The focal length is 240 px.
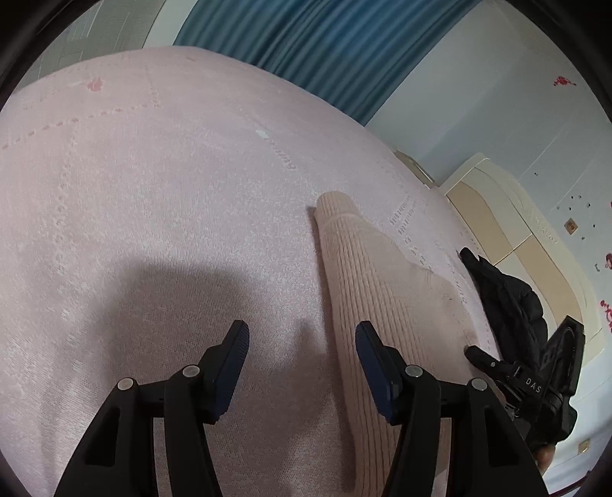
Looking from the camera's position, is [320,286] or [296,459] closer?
[296,459]

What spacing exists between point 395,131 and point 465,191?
3.144 feet

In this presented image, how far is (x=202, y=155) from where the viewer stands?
252 mm

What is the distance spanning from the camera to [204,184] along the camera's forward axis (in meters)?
0.23

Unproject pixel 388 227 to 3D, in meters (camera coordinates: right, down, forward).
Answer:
(0.171, -0.074, 0.445)

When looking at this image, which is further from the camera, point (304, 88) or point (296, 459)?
point (304, 88)

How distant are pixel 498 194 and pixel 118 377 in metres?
2.02

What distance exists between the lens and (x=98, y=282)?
0.12 m

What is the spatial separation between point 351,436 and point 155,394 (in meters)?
0.15

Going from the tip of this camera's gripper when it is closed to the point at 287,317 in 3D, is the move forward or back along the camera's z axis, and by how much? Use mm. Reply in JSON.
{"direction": "forward", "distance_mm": 53}

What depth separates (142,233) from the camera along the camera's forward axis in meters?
0.16

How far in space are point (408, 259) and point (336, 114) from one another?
1.08m

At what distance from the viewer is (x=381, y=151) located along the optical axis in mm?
1073

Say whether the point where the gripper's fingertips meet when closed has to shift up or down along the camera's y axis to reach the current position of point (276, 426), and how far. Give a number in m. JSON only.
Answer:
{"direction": "down", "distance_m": 0.070}

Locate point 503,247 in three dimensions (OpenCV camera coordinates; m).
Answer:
(1.358, -0.119, 1.164)

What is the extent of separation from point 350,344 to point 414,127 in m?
2.54

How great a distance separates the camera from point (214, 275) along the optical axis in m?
0.17

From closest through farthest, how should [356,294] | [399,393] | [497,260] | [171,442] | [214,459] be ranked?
1. [171,442]
2. [399,393]
3. [214,459]
4. [356,294]
5. [497,260]

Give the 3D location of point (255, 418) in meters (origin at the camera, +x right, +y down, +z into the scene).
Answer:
(-0.029, 0.096, 0.123)

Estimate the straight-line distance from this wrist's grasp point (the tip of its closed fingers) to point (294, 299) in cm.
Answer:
7.1

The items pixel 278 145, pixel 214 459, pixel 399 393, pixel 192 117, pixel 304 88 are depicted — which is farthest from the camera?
pixel 304 88

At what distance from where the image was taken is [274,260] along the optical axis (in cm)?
21.4

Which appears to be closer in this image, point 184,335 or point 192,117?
point 184,335

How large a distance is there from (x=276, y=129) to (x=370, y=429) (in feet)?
1.70

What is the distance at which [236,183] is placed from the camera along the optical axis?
254 mm

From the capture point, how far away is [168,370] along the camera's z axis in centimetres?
11.4

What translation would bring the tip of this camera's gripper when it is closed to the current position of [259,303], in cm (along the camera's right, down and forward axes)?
(-3.2, -0.5, 4.8)
